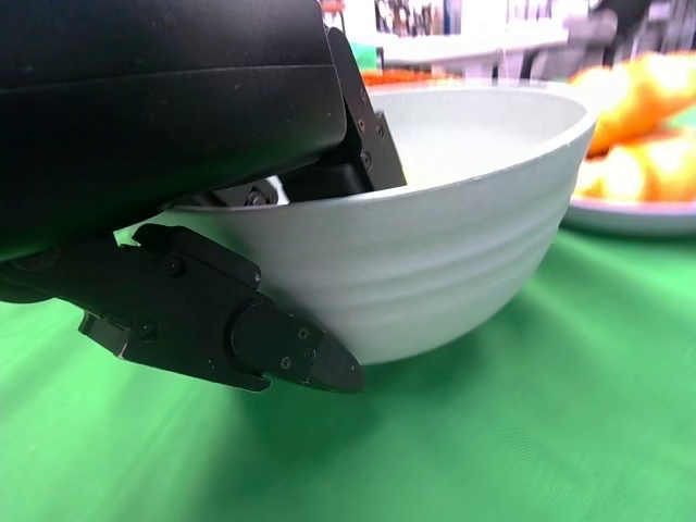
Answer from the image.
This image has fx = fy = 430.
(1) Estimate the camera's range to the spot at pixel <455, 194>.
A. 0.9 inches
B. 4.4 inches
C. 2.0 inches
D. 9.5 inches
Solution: B
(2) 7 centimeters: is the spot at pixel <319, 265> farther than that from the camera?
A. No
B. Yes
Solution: B
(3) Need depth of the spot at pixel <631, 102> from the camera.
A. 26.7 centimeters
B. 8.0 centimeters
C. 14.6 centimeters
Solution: A
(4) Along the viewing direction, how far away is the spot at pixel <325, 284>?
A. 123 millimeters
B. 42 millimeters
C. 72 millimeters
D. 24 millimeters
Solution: A
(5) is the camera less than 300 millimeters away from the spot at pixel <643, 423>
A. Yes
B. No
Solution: A
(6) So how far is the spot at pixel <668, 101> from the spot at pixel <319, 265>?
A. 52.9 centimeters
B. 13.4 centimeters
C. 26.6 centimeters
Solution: C
